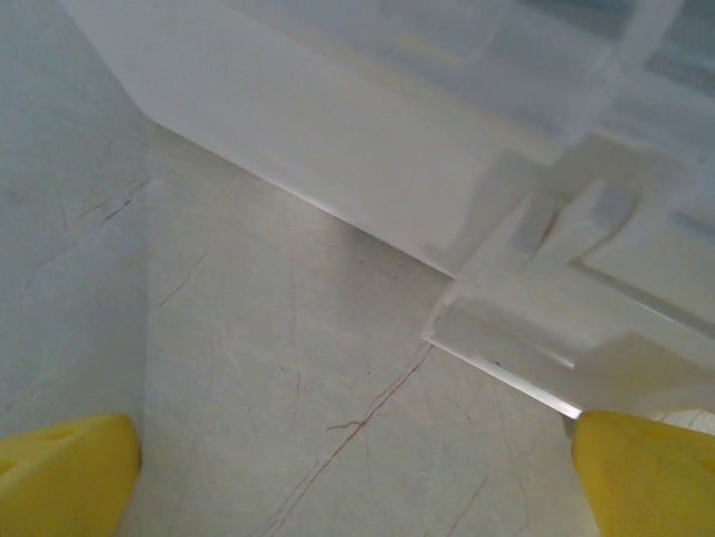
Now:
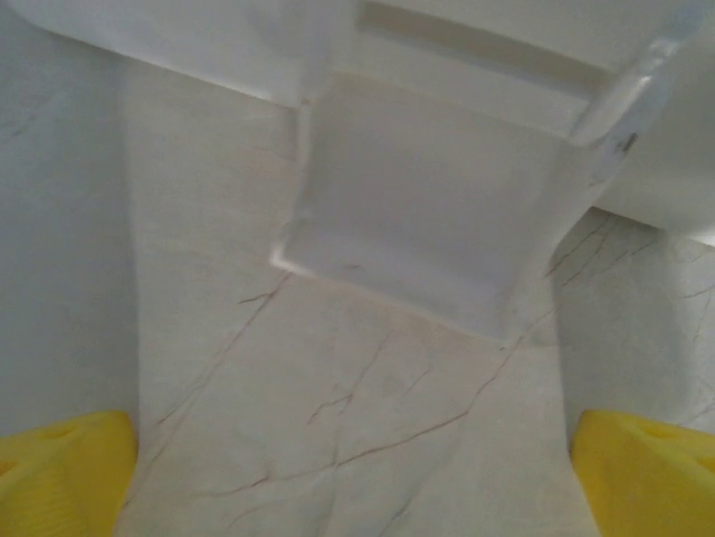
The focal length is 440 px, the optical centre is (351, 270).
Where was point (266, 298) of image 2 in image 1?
[357, 427]
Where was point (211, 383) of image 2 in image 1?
[293, 519]
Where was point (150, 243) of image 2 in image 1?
[237, 352]
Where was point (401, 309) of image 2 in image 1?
[499, 454]
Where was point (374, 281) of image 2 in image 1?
[472, 420]
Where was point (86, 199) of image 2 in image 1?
[173, 297]
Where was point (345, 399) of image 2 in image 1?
out of view
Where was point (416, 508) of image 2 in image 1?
out of view
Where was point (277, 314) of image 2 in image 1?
[368, 448]
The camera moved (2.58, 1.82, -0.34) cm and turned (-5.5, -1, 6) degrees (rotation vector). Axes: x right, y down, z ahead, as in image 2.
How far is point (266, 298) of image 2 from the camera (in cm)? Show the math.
Same point in image 1: (357, 427)
Lens distortion: small
Corrected for the turn = (357, 427) rotated by (5.5, 1, -6) degrees = (378, 379)
Parallax in x = 378 - 266 = 112 px
Pixels from centre = 378 - 351 = 27 px
Depth = (focal length × move right - pixels from centre × move ahead) / parallax = (440 × 2.58 - 27 × (-0.34)) / 112 = (1135.2 - (-9.18)) / 112 = 1144.38 / 112 = 10.2 cm
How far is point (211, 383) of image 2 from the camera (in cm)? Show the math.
Same point in image 1: (293, 519)
Lens distortion: small
Corrected for the turn = (293, 519) rotated by (5.5, 1, -6) degrees = (326, 470)
Parallax in x = 326 - 211 = 115 px
Pixels from centre = 326 - 351 = -25 px
Depth = (focal length × move right - pixels from centre × move ahead) / parallax = (440 × 2.58 - (-25) × (-0.34)) / 115 = (1135.2 - 8.5) / 115 = 1126.7 / 115 = 9.8 cm
